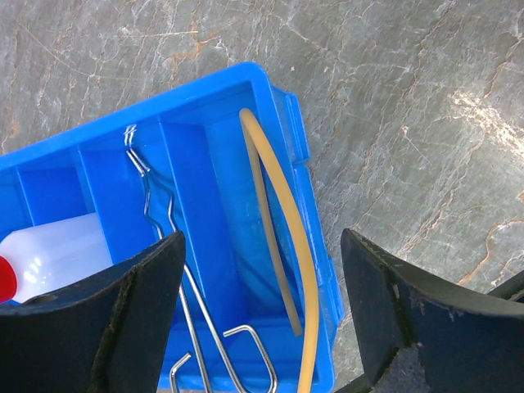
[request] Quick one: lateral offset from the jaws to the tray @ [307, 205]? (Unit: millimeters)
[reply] right: 26 millimeters
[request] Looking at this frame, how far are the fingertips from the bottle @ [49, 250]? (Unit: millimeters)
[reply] 184 millimeters
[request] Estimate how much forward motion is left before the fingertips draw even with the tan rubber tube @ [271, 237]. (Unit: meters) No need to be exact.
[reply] 0.06 meters
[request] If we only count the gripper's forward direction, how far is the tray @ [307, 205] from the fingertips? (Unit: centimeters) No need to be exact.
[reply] 4 centimeters
